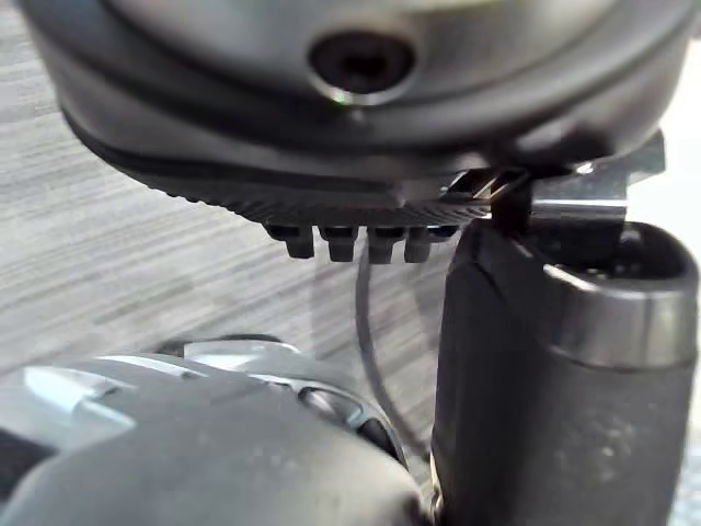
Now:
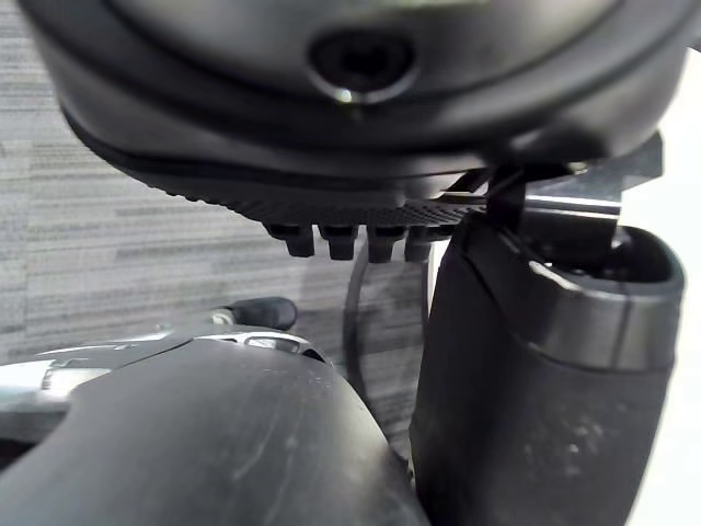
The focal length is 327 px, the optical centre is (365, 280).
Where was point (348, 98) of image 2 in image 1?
moved
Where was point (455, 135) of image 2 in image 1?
on the gripper
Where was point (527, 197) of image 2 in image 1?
moved
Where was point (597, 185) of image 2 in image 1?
moved
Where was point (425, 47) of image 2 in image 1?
on the gripper
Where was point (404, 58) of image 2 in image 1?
on the gripper
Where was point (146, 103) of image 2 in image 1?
on the gripper
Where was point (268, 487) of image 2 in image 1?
out of view
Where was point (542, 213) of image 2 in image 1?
moved
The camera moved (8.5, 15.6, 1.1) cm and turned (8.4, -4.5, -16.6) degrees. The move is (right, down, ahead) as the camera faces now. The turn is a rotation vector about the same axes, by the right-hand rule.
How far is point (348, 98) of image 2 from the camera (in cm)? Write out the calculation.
Match in image 1: it moved, so can't triangulate
Depth: about 4.6 cm
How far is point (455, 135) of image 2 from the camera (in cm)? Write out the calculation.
Match in image 1: it moves with the camera, so can't triangulate
Depth: about 4.8 cm
